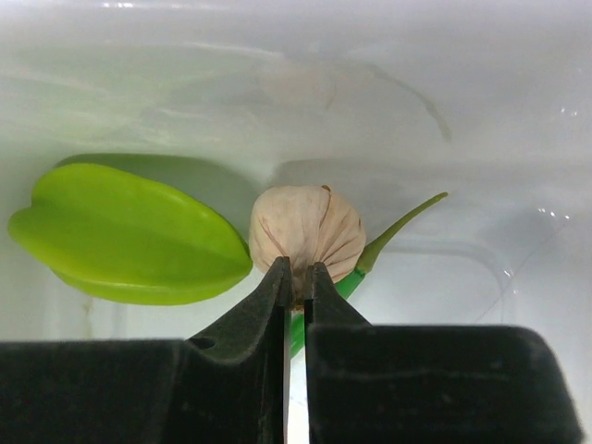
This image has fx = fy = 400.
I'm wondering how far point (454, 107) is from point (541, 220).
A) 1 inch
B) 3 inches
B
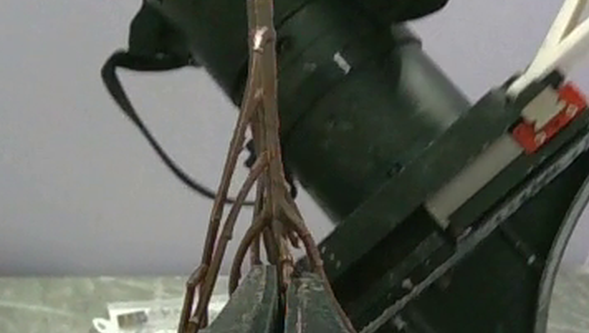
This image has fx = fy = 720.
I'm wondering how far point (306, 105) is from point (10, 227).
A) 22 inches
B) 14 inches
A
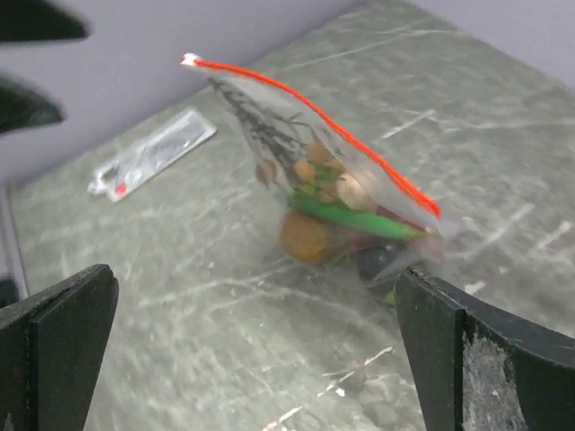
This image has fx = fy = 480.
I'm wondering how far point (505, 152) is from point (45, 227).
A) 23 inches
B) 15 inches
A
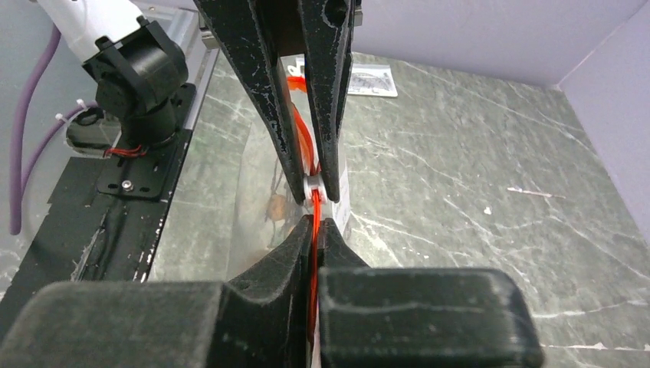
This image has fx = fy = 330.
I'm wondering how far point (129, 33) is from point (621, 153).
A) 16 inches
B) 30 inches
B
